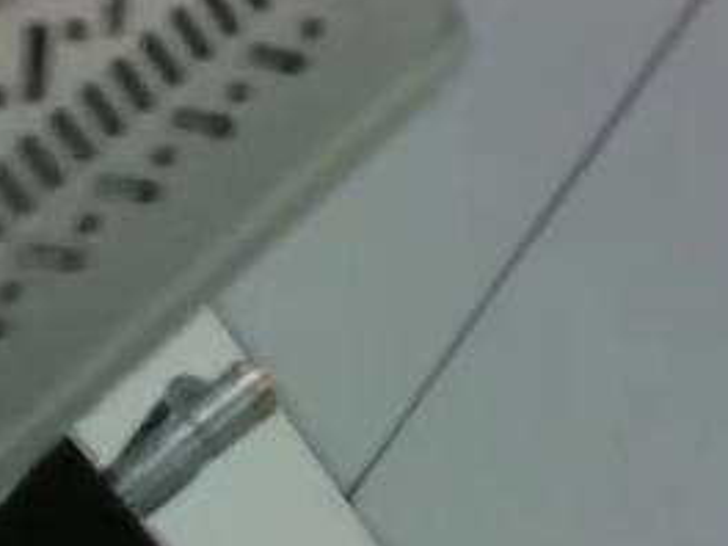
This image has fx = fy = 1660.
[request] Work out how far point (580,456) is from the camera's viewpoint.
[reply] 48.9 cm.
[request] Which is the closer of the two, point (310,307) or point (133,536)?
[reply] Point (133,536).
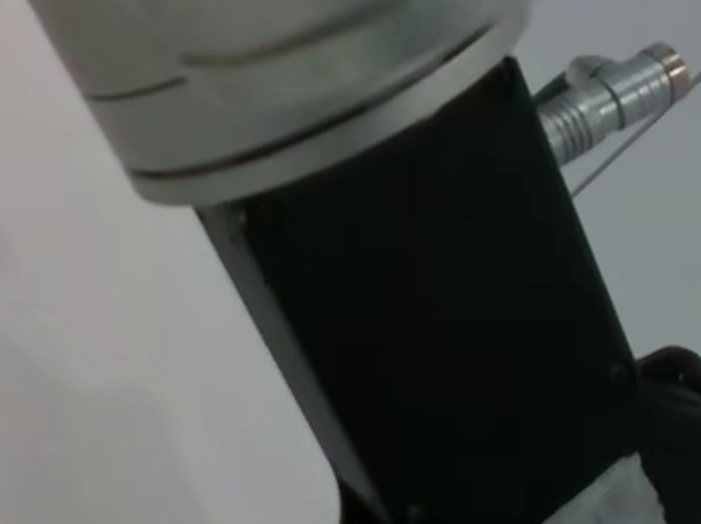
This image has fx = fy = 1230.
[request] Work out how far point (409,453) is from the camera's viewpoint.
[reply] 12.9 cm.
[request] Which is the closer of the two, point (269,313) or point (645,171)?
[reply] Point (269,313).
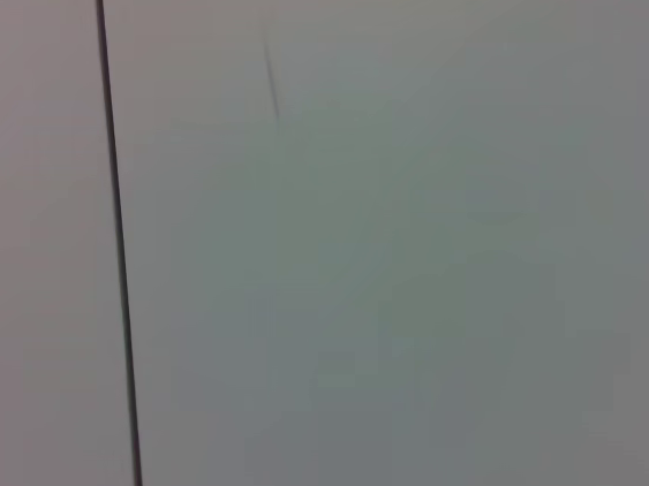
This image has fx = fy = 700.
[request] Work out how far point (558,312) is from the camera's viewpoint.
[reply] 34.1 cm.
